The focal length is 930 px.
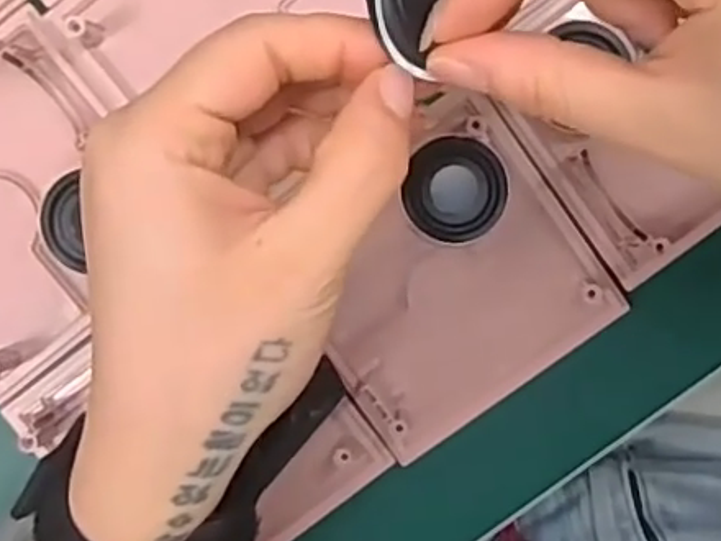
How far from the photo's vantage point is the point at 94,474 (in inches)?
9.29

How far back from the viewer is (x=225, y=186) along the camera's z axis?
0.216 meters

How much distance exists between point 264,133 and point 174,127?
0.163ft

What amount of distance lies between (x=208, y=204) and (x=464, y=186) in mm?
155

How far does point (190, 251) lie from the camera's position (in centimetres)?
21.0

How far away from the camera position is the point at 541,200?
34.8 cm

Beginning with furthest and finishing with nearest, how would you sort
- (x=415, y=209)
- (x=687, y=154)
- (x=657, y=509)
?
(x=657, y=509) > (x=415, y=209) > (x=687, y=154)

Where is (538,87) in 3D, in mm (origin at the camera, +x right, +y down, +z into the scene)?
(41, -42, 210)

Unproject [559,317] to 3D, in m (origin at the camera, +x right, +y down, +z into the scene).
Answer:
(0.077, 0.018, 0.351)

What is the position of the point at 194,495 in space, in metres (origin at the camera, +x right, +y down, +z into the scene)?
(-0.039, 0.054, 0.227)

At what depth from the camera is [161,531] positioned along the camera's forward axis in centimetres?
23.1

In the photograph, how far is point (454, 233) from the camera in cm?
34.9

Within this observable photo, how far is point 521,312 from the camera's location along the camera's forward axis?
0.352 m

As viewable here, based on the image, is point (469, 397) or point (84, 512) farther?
point (469, 397)

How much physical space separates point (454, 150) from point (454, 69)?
5.08 inches

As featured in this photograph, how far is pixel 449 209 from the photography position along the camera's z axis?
13.70 inches

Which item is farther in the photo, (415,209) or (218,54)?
(415,209)

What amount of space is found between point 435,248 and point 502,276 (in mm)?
28

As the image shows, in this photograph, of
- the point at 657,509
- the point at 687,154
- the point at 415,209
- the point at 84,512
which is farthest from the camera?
the point at 657,509

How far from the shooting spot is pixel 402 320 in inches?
13.99

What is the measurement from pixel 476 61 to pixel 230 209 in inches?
2.59

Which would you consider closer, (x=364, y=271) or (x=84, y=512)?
(x=84, y=512)

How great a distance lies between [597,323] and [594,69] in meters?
0.165
